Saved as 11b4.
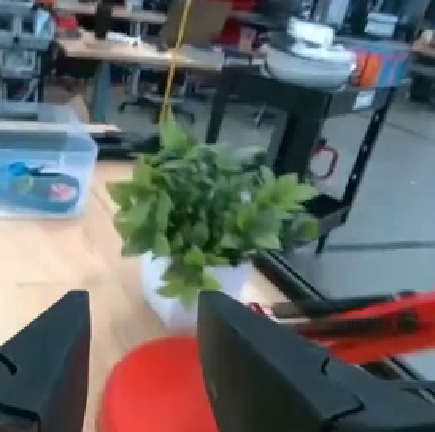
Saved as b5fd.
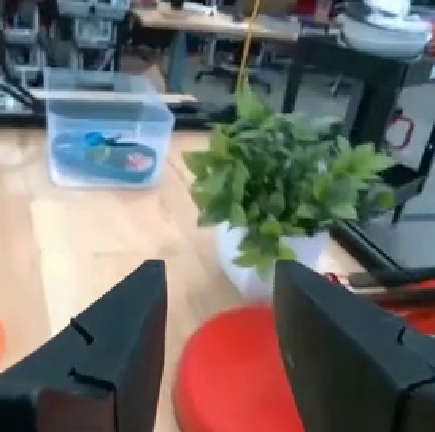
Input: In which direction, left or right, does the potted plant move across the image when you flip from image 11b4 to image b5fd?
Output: Right.
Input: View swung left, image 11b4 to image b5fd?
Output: Yes.
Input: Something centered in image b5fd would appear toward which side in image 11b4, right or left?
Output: Left.
